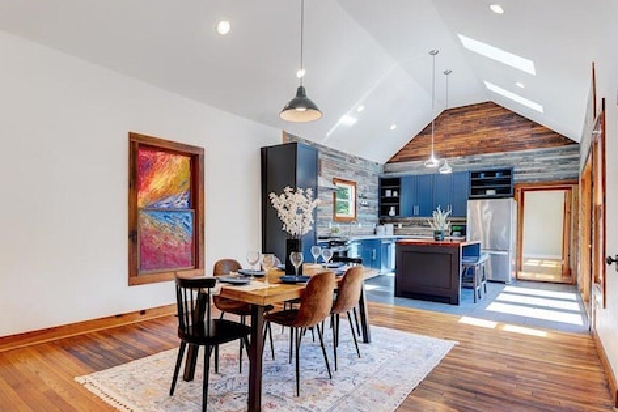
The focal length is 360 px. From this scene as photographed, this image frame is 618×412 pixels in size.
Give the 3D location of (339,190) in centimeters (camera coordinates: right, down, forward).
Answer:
(63, -33, 799)

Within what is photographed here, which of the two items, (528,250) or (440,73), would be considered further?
(528,250)

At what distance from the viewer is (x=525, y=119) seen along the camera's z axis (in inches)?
324

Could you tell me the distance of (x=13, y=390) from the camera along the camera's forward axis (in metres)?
2.26

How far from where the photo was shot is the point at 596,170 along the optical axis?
4.02m

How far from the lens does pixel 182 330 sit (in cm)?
235

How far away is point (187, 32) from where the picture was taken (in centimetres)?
386

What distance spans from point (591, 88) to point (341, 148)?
4.34m

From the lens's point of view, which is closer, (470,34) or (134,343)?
(134,343)

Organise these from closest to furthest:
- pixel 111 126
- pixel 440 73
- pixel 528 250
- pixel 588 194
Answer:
pixel 111 126 → pixel 588 194 → pixel 440 73 → pixel 528 250

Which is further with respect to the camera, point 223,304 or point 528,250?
point 528,250

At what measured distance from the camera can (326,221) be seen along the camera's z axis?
7425 mm

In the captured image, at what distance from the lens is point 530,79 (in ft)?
17.9

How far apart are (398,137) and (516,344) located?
6.26 meters

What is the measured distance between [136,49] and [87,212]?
6.09 ft

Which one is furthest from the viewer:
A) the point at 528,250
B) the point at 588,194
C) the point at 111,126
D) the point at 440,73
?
the point at 528,250

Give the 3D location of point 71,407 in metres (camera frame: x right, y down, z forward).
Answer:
(-1.53, 1.30, 2.11)

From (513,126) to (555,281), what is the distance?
3.37 meters

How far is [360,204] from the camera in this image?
29.0 feet

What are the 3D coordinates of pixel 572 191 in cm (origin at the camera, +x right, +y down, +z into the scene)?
(524, -26, 776)

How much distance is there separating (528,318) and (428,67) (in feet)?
14.7

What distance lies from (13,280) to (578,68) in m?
6.23

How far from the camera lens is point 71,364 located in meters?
2.76
